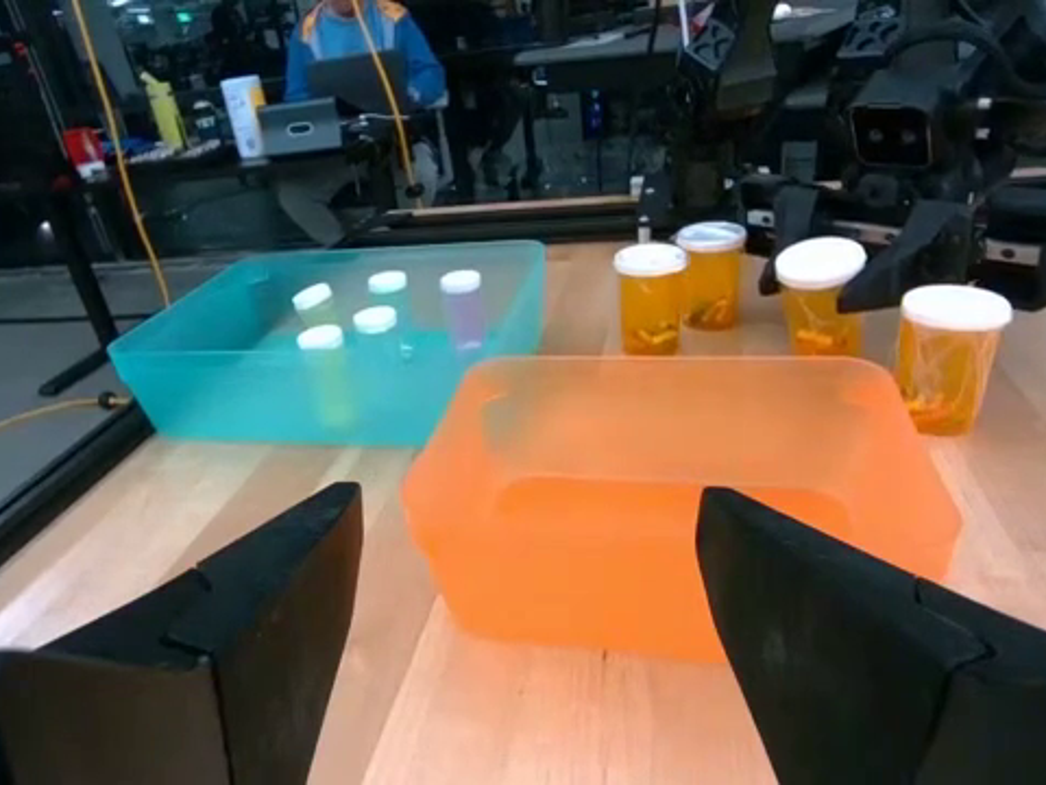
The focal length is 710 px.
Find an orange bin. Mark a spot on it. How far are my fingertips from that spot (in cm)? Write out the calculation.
Where the fingertips would meet: at (535, 523), depth ≈ 11.0 cm
Orange bin: at (683, 491), depth ≈ 36.3 cm
Forward = object depth - fingertip depth = 36.3 - 11.0 = 25.3 cm
Right of the fingertips ≈ 9.9 cm
Down from the fingertips ≈ 2.8 cm
Total distance = √(forward² + right² + down²) = √(25.3² + 9.9² + 2.8²) = 27.3 cm
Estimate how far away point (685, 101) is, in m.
0.60
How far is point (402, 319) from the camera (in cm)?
48.5
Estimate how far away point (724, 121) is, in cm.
59.6
